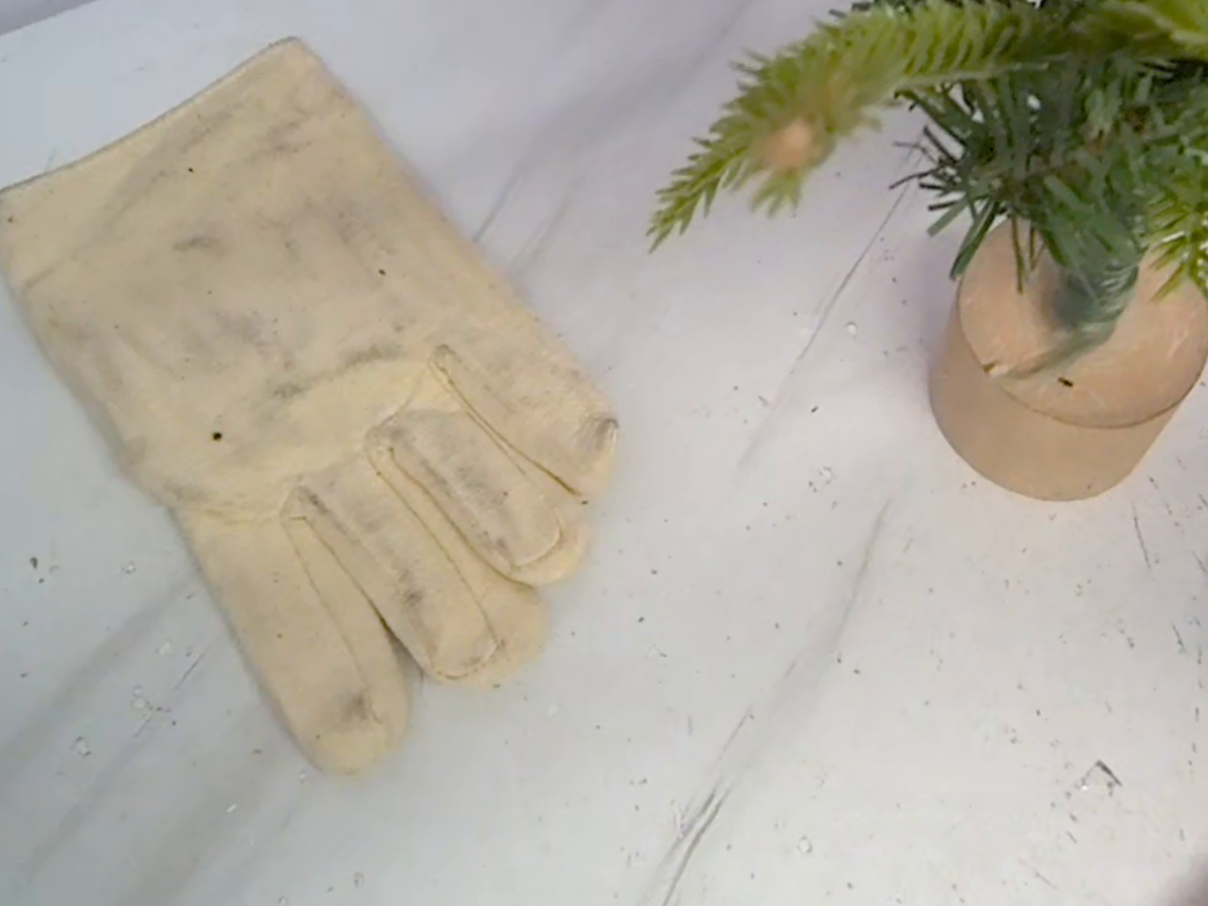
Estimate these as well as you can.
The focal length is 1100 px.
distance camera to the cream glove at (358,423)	0.363 m.
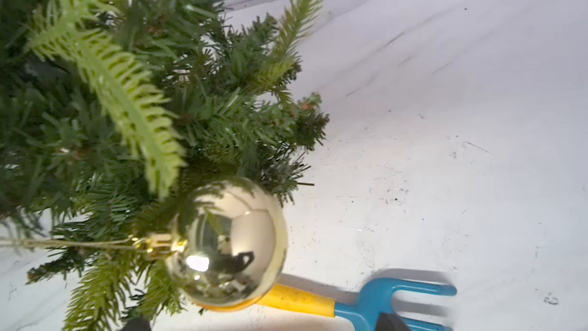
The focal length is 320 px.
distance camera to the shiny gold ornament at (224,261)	0.137 m.
